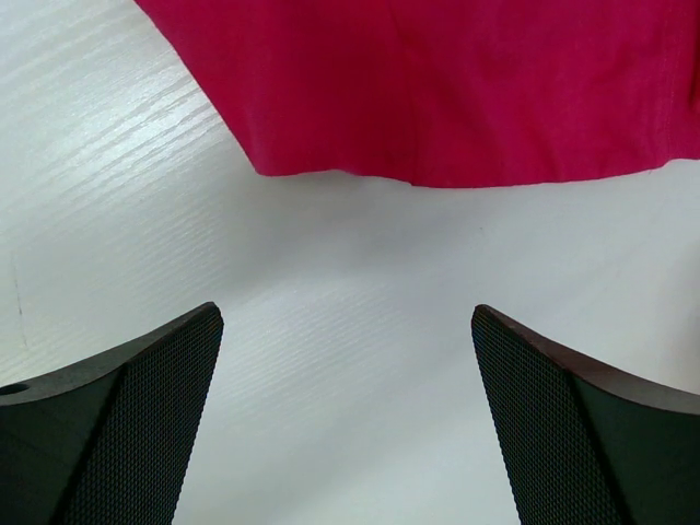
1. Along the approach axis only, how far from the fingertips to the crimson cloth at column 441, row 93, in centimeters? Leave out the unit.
9.0
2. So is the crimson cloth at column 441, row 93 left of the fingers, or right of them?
right
